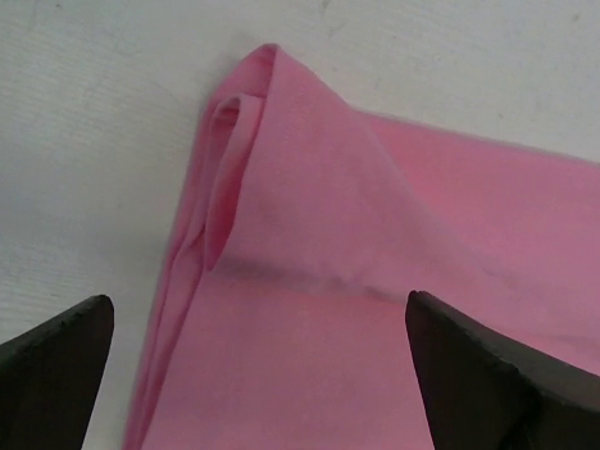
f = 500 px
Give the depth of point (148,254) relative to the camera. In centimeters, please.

It's roughly 22.1 centimeters from the lens.

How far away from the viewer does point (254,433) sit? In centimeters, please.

The camera is 24.1 centimeters from point (254,433).

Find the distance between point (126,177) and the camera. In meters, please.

About 0.215 meters from the camera.

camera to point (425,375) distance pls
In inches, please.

5.2 inches.

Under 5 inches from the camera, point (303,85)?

no

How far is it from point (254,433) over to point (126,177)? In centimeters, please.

Close to 13.5 centimeters.

